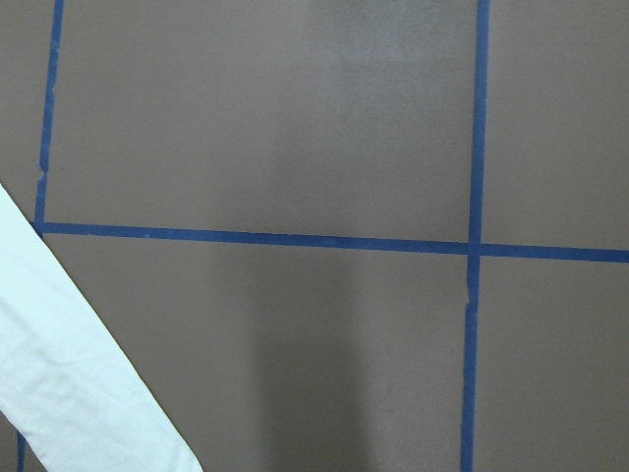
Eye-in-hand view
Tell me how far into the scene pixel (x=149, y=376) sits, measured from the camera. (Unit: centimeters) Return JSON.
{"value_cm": 41.1}
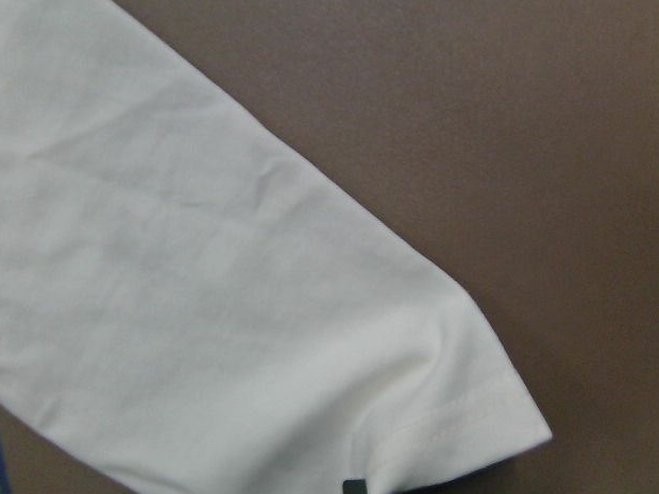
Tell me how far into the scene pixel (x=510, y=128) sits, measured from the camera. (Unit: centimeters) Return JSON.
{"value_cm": 15.7}
